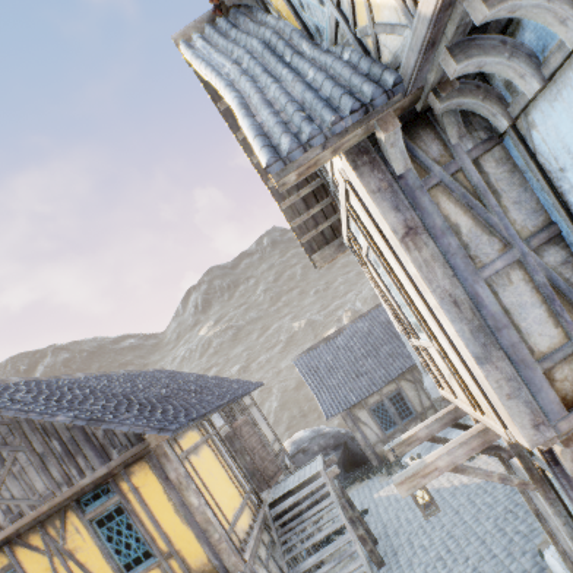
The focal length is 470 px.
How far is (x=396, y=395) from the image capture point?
19.5 metres

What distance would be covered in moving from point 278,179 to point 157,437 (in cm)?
584

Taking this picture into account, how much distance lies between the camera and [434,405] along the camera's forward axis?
19240mm

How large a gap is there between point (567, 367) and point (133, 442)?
7492mm

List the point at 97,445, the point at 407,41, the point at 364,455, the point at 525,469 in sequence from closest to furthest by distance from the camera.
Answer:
the point at 407,41, the point at 525,469, the point at 97,445, the point at 364,455

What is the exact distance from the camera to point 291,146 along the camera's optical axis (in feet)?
11.9

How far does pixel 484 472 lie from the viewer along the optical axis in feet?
16.0

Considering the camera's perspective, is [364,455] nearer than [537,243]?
No

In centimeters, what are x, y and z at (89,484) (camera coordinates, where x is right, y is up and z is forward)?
(-362, -374, 877)

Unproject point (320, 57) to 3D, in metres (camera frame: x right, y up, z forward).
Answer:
(0.34, 2.01, 4.46)

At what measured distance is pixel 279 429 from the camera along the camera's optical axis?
5230cm

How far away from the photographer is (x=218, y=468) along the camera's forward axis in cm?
1075

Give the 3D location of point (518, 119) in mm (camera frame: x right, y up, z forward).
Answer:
(1778, 1254, 3563)

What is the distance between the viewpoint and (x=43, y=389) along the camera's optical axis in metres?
10.7

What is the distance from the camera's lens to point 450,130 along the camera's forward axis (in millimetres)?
3875

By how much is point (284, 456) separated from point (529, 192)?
16556mm

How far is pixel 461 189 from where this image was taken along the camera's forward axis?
3.86 metres

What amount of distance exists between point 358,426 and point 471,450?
597 inches

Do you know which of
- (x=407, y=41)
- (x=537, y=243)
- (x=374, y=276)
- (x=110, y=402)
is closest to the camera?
(x=407, y=41)

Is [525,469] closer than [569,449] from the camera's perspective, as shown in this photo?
No

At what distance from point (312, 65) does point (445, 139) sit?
1.37 meters

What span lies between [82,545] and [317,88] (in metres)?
8.90

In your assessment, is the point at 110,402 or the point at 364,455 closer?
the point at 110,402
